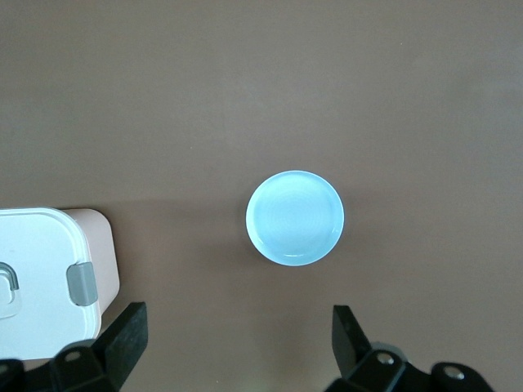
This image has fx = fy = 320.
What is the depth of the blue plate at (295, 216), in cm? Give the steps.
Physical size ≈ 18.4 cm
Edges: (246, 218), (343, 218)
Size in the image = 343 - 246 = 97 px
Depth = focal length * physical size / size in the image = 320 * 18.4 / 97 = 60.7 cm
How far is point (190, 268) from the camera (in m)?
0.631
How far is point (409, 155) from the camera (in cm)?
59.5
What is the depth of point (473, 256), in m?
0.626
